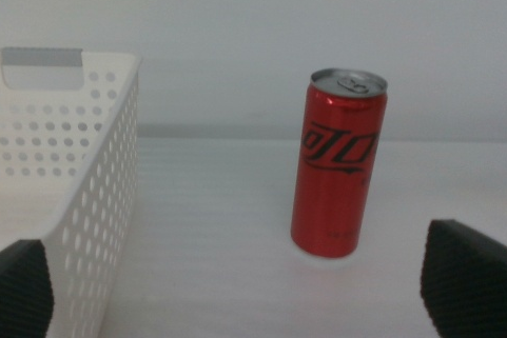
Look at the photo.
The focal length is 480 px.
On a round trip from its current spot to the dustbin and back, does the gripper's outbound leg head left in the camera view?
=> Yes.
If the image were cropped to keep only x < width / 2, would the dustbin be cut out?
=> No.
